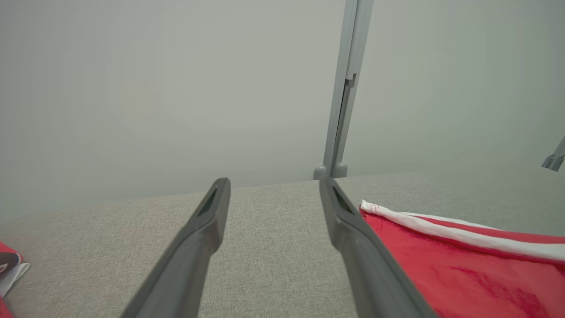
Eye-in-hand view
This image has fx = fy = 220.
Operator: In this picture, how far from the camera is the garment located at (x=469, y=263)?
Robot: 20.4 cm
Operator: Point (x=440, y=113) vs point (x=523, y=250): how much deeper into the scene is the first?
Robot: 50.1 cm
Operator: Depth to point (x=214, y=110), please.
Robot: 55.2 cm
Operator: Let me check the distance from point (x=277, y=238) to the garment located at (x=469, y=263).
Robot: 19.0 cm
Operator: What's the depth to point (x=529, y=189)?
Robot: 37.4 cm
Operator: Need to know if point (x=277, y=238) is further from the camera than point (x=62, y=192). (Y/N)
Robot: N
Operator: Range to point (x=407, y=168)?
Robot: 78.4 cm
